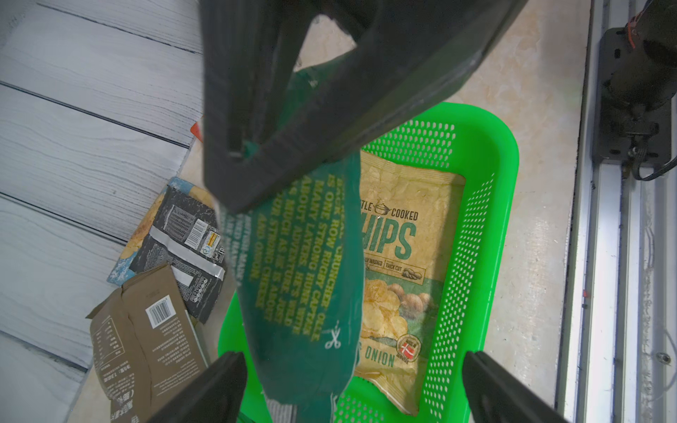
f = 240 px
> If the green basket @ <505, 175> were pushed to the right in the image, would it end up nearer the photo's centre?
No
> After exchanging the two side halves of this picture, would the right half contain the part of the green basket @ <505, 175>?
No
